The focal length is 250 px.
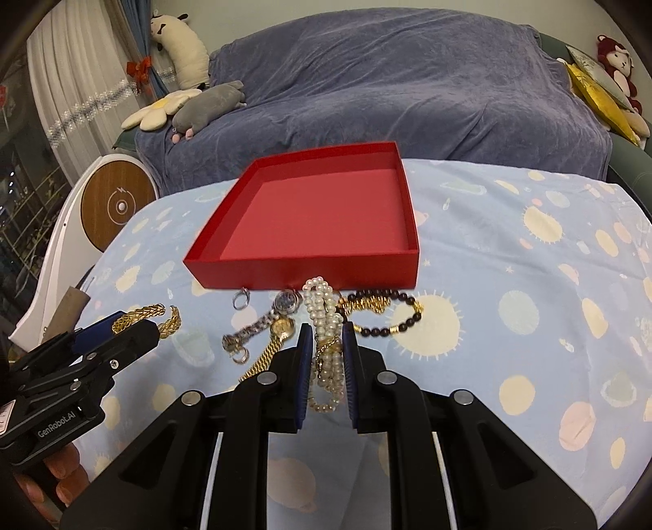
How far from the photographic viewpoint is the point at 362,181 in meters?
0.365

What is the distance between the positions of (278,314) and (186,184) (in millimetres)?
1092

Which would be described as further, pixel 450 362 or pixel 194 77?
pixel 194 77

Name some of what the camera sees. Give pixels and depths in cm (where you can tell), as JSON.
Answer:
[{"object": "pearl necklace", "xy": [326, 322]}, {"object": "red box", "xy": [310, 271], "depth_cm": 23.0}]

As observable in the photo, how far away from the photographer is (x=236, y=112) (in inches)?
40.05

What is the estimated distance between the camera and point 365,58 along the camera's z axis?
859 millimetres

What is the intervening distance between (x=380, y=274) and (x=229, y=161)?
3.082 ft

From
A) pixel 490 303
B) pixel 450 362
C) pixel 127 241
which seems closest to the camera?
pixel 450 362

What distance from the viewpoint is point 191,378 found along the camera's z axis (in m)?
0.200

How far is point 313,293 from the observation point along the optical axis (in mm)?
141

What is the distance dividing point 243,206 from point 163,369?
261 millimetres

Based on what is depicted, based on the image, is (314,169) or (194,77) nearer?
(314,169)

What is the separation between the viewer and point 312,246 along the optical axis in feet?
0.952

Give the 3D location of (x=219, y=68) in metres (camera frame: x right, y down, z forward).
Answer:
(-0.687, -1.266, 1.133)

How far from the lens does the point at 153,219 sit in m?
0.465

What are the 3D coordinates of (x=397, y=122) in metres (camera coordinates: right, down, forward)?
(0.235, -0.466, 0.700)

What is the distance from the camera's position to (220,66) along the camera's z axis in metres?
1.126

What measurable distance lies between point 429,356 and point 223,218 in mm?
296
